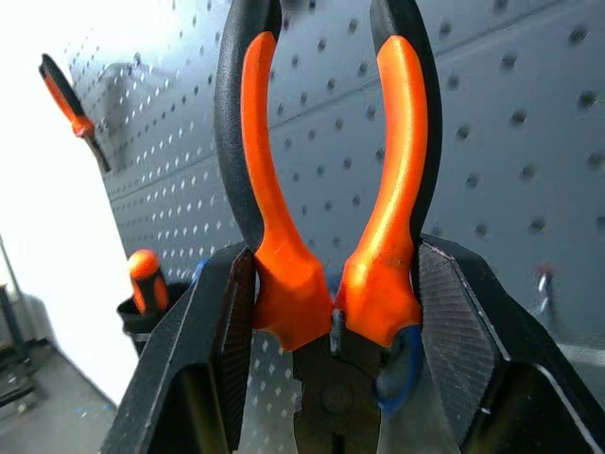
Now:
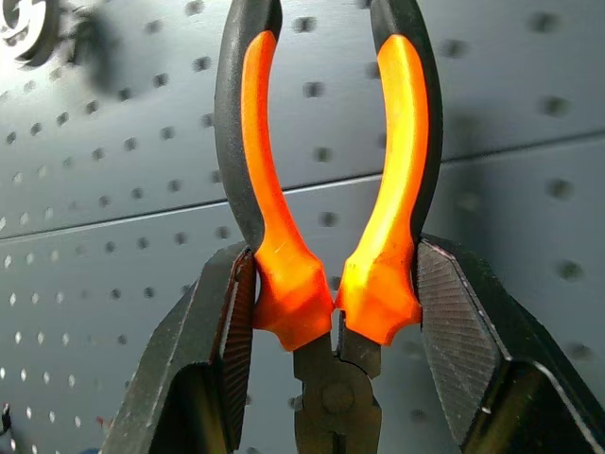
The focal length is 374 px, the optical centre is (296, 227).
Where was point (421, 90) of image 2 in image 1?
moved
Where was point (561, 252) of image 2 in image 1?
out of view
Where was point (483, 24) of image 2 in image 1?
out of view
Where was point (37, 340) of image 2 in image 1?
hidden
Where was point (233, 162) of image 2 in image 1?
on the gripper
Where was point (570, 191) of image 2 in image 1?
out of view
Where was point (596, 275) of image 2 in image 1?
out of view
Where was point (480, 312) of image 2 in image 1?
on the gripper
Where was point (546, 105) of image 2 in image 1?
out of view
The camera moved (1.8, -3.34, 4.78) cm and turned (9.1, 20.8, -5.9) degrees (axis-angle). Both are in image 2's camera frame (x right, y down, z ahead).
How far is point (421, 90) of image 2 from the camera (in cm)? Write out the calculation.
Match in image 1: it moved, so can't triangulate
Depth ≈ 8.2 cm
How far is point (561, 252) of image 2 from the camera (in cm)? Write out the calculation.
Match in image 1: out of view, so can't triangulate
Depth ≈ 12.5 cm
